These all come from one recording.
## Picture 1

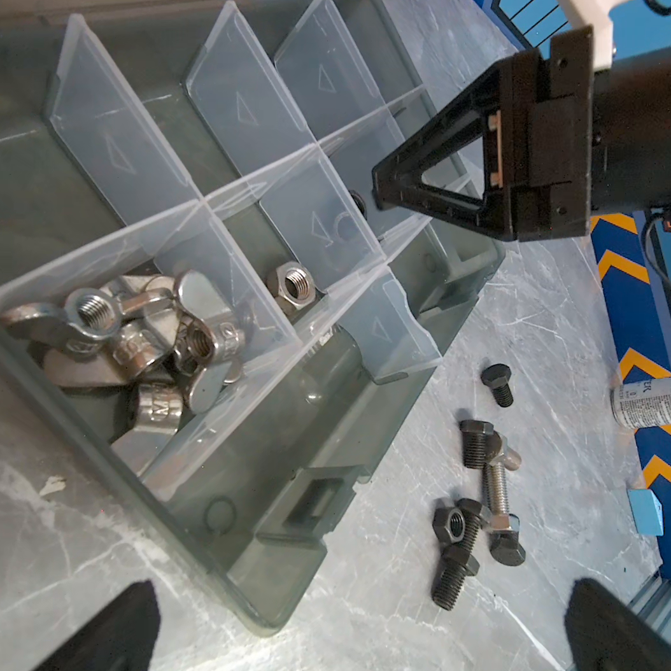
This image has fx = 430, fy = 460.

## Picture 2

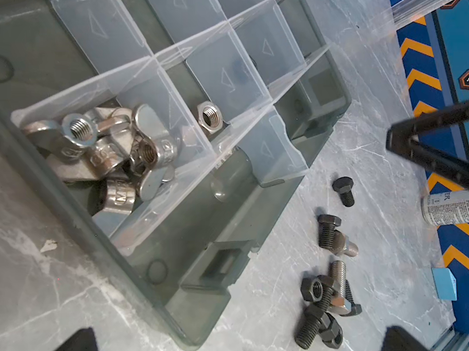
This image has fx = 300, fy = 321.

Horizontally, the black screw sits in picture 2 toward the right.
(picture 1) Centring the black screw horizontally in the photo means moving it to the left.
